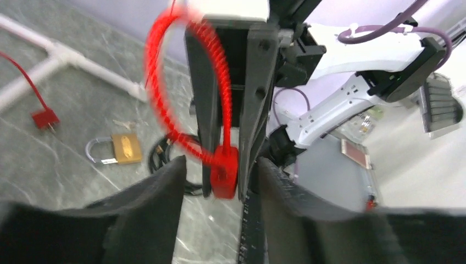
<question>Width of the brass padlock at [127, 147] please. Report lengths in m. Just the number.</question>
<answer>0.056</answer>
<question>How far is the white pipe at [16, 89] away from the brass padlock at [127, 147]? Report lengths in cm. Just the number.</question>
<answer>21.9</answer>
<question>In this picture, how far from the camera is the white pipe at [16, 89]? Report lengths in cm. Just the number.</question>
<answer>43.4</answer>
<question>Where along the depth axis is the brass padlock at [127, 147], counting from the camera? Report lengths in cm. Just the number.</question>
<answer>48.6</answer>
